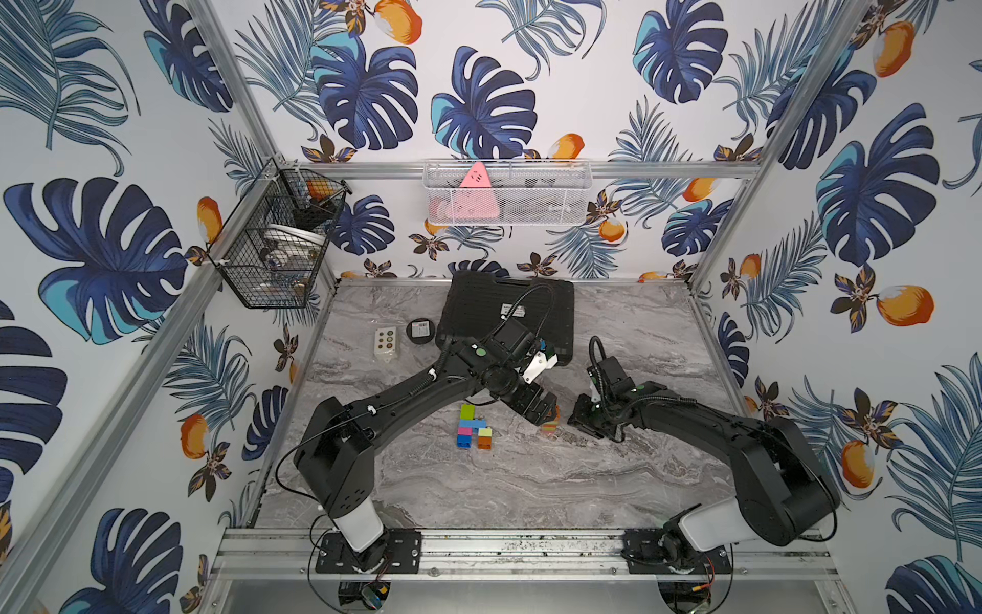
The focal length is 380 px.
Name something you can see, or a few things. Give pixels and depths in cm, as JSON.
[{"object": "small blue lego brick", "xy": [464, 441], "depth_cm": 89.3}, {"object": "long blue lego brick", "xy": [471, 421], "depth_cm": 91.9}, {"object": "black wire basket", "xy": [269, 255], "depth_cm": 85.2}]
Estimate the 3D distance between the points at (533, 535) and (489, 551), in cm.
9.5
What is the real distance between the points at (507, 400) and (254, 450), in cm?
60.7
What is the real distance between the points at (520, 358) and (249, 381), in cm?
63.5
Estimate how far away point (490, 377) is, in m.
0.58
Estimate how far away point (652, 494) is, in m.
0.83
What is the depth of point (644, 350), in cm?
108.1
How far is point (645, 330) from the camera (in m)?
1.13
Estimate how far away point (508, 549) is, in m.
0.77
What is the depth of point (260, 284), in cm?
75.3
